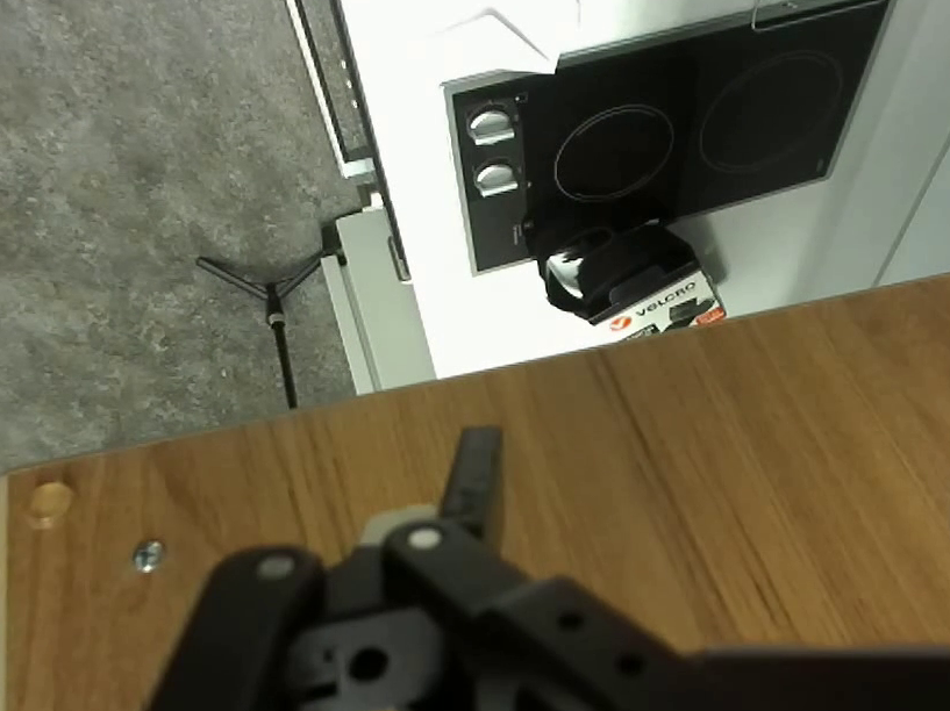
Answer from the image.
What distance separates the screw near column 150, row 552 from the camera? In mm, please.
234 mm

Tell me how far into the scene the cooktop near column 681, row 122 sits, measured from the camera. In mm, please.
940 mm

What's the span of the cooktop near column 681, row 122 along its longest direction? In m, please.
0.475 m

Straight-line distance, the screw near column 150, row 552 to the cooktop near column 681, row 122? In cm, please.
80.8 cm

